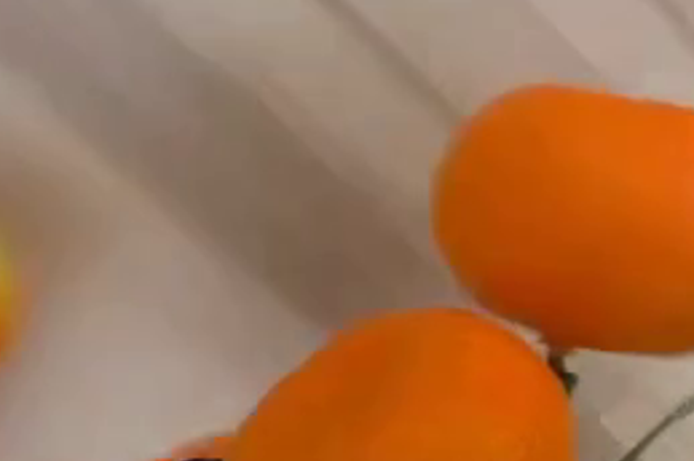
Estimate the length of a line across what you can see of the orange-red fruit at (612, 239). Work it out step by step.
Physical size ~ 3.3 cm
Edges: (594, 347), (637, 101)
Apparent size = sqrt((637 - 594)**2 + (347 - 101)**2) = 250 px
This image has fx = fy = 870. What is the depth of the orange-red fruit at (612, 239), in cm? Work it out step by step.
Depth = focal length * physical size / apparent size = 870 * 3.3 / 250 = 11.5 cm
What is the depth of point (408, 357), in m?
0.088
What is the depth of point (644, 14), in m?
0.152
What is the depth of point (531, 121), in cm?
11.7
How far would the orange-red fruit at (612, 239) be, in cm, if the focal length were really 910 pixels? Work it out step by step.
Depth = focal length * physical size / apparent size = 910 * 3.3 / 250 = 12.0 cm
